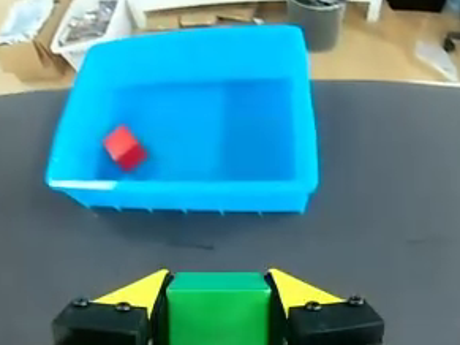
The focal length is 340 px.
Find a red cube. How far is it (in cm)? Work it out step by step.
Pixel: (124, 147)
Edges: (110, 131), (138, 166)
Apparent size = √((138 − 110)² + (166 − 131)²) = 45 px
Actual size ≈ 4.4 cm
Depth = focal length × actual size ÷ apparent size = 340 × 4.4 ÷ 45 = 33.2 cm
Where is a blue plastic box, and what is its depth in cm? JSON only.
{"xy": [180, 190], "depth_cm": 24.3}
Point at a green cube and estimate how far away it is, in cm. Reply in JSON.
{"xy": [217, 328], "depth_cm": 9.1}
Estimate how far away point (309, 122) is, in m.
0.25
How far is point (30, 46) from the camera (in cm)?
124.8
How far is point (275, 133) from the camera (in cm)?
32.7
